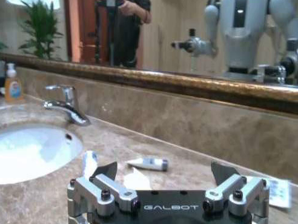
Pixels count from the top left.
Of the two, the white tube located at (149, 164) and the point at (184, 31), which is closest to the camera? The white tube located at (149, 164) is in front.
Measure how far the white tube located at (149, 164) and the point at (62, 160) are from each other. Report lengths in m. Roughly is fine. I'd say 0.28 metres.
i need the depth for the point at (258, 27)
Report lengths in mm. The point at (258, 27) sits about 1306 millimetres away.
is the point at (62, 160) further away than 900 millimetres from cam no
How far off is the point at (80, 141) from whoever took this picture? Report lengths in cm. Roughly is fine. It's roughly 70 centimetres from the lens.
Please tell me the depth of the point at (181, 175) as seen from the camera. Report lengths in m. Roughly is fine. It's about 0.52 metres away.
